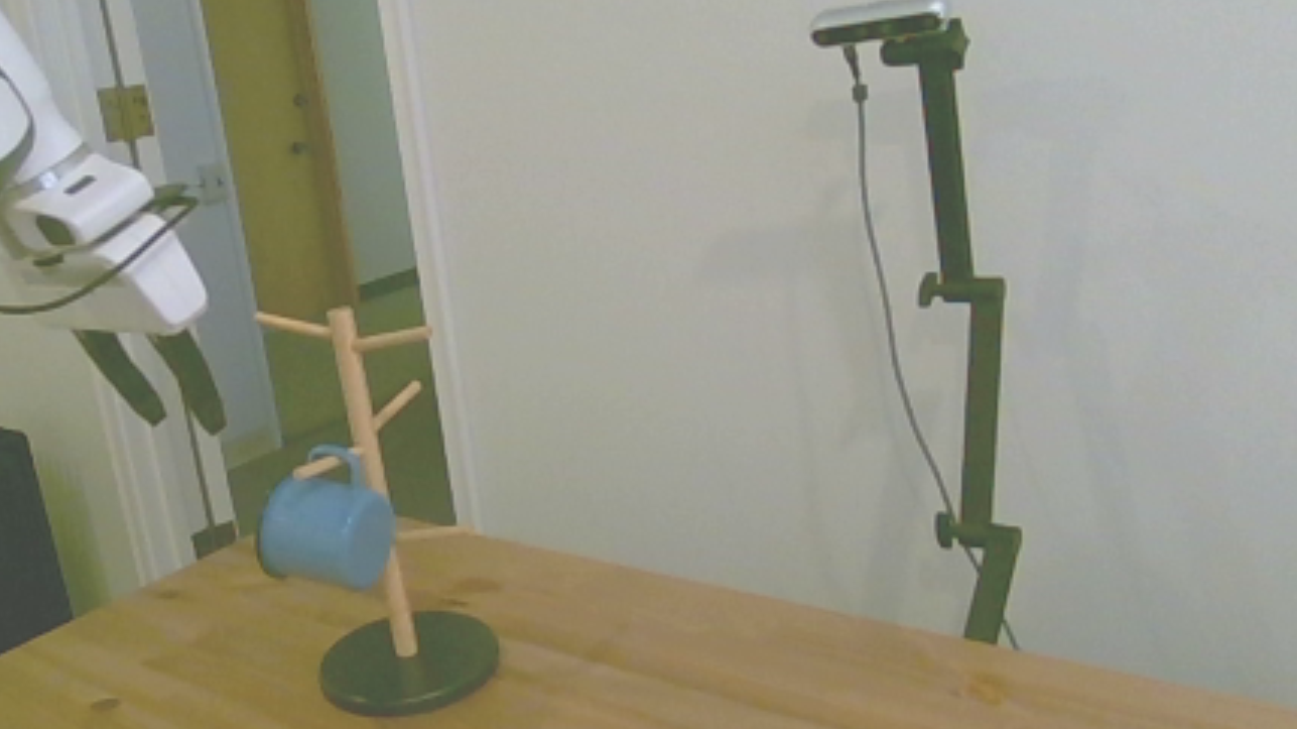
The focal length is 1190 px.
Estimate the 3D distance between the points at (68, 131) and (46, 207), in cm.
6.1
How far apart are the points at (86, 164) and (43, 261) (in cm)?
7.3
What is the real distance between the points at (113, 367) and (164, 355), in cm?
8.9
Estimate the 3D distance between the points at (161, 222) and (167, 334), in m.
0.084
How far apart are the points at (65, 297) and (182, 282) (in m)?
0.124
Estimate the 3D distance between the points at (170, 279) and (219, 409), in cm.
13.3
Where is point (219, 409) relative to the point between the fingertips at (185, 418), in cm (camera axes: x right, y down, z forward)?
3.3, -0.8, -3.0
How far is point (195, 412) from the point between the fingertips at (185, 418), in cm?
4.9
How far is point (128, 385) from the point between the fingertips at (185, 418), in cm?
5.1
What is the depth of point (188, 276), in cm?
79.8
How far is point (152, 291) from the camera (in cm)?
77.9
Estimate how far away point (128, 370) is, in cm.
91.7
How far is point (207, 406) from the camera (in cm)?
87.6
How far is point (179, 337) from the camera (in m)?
0.844
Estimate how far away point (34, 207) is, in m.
0.774
